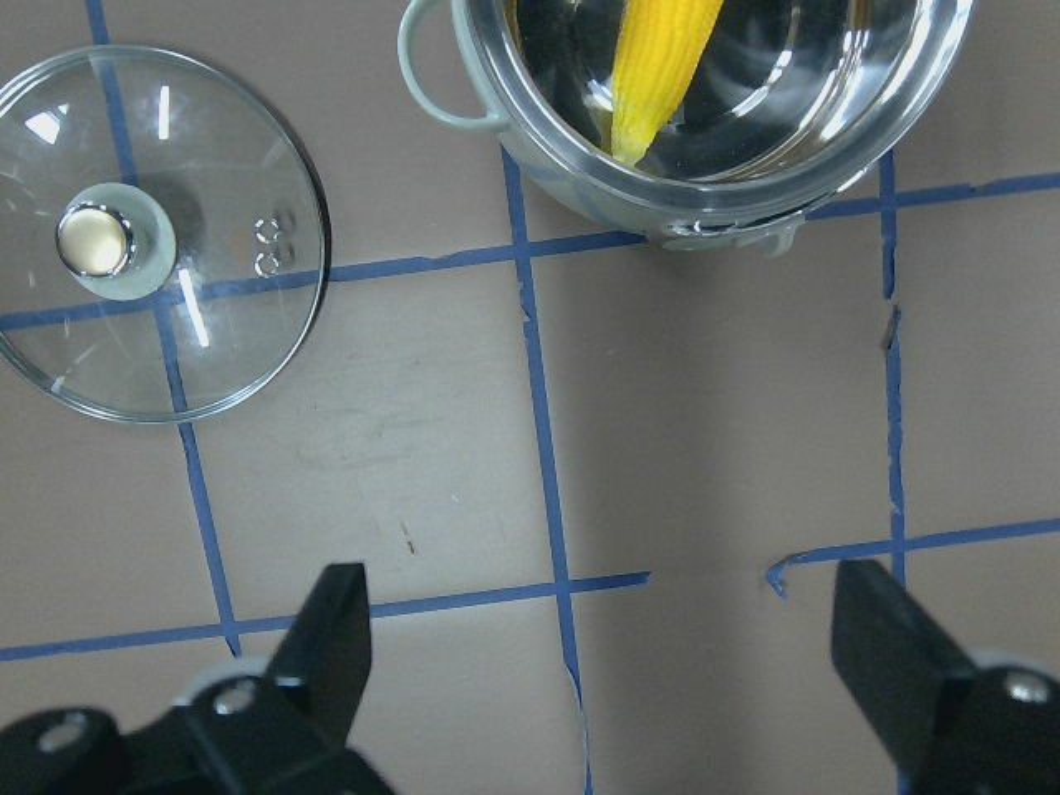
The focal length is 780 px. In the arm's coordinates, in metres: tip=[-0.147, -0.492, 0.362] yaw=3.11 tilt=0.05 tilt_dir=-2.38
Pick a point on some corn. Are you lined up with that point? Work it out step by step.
Corn: at (664, 33)
Spot straight below the gripper: (553, 360)
Gap right in the image: about 0.057 m
Gap up in the image: about 0.182 m
Image right, in the arm's axes = (cos(yaw), sin(yaw)) = (cos(3.11), sin(3.11)) = (-1.000, 0.032)
Image up, in the arm's axes = (-sin(yaw), cos(yaw)) = (-0.032, -1.000)
Move = gap right * image right + gap up * image up = 0.057 * (-1.000, 0.032) + 0.182 * (-0.032, -1.000) = (-0.063, -0.180) m
Target = tip + move = (-0.147, -0.492) + (-0.063, -0.180) = (-0.210, -0.672) m
Length of the move = sqrt((-0.063)^2 + (-0.180)^2) = 0.191 m
Lined up (within 0.02 m)? 0.191 >= 0.02, so no
